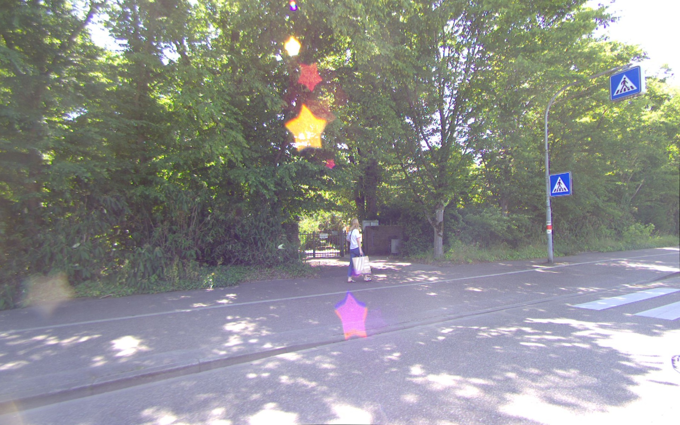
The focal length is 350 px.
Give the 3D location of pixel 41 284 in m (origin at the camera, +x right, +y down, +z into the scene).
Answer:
(-6.12, 1.36, 7.09)

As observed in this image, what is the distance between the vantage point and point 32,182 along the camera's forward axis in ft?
26.1

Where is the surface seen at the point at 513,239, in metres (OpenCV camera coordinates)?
(7.38, 1.00, 15.02)

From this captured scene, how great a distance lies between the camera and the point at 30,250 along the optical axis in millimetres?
7486

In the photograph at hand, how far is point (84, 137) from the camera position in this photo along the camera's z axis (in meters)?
7.48

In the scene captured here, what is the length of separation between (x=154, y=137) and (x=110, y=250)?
308 centimetres

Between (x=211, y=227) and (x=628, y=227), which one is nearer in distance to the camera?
(x=211, y=227)

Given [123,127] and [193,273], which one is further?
[123,127]

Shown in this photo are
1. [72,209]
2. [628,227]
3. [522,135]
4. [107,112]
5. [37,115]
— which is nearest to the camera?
[37,115]

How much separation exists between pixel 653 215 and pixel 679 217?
17.0ft

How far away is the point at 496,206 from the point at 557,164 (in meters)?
4.22

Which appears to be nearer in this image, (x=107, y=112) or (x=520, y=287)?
(x=520, y=287)

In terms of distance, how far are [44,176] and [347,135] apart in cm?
766

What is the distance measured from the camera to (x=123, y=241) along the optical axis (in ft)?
31.6

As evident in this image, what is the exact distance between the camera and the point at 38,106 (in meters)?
7.97

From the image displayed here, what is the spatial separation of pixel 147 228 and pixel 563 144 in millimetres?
19152

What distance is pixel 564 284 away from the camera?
8969 mm

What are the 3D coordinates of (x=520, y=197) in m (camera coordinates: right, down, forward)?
(8.19, -0.76, 16.05)

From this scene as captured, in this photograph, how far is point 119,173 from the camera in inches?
360

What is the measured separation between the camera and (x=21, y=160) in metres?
7.71

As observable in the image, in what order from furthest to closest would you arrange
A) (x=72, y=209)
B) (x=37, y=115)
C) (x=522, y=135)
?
(x=522, y=135) → (x=72, y=209) → (x=37, y=115)

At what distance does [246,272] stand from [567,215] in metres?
16.9

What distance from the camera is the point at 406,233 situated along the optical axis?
15.2 m
